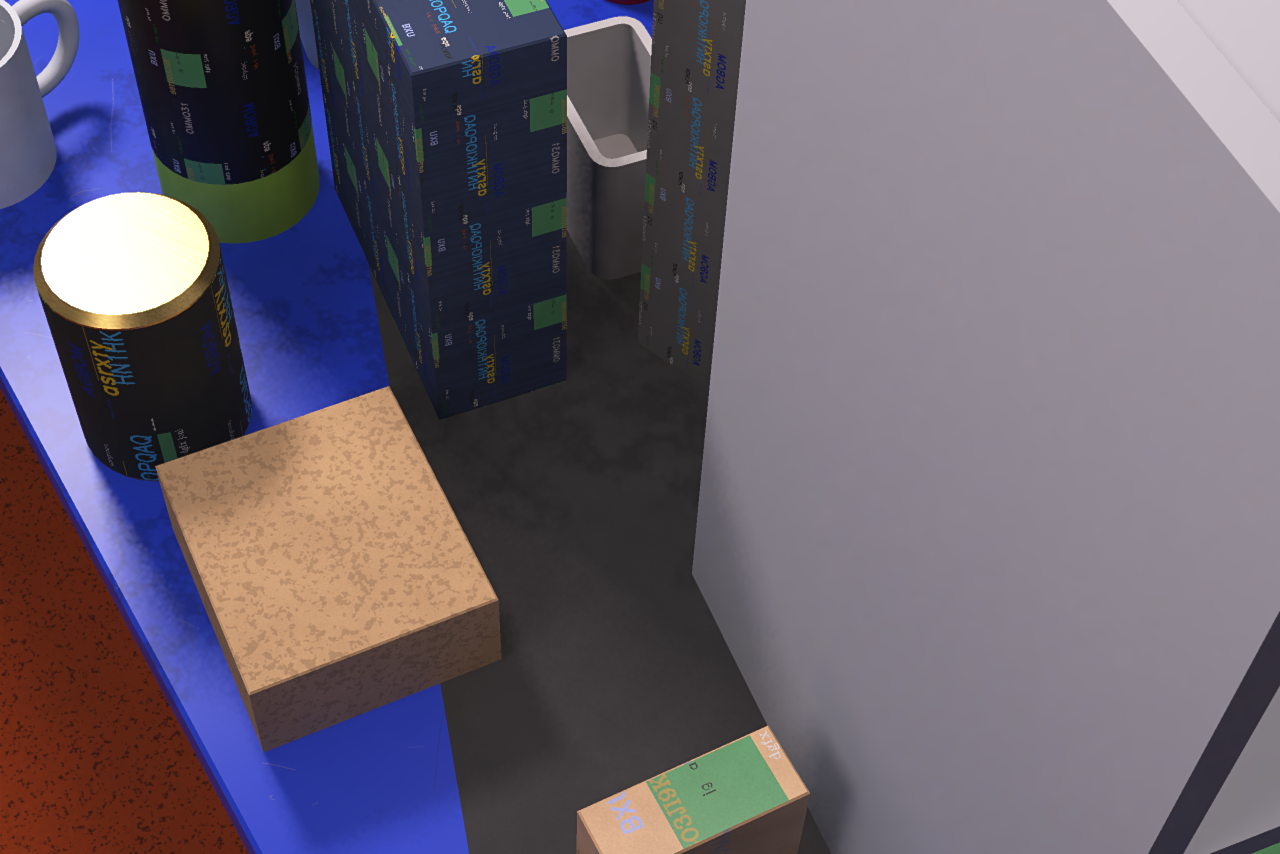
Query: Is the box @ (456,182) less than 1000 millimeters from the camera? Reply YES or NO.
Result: YES
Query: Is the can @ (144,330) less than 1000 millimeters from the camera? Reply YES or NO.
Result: YES
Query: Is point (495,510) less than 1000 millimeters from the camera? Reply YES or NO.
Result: YES
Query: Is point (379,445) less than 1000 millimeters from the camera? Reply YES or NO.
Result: YES
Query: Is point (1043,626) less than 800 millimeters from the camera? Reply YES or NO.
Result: YES
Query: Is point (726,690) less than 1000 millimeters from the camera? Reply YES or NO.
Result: YES
